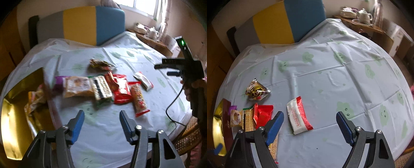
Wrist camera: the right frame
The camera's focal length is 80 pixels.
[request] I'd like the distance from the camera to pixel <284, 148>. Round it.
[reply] 0.15 m
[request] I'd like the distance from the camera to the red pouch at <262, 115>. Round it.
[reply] 0.19 m
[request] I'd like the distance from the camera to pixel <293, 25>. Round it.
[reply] 0.57 m
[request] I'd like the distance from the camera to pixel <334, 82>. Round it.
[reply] 0.22 m
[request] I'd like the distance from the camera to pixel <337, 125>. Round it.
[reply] 0.16 m
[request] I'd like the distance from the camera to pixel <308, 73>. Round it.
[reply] 0.25 m
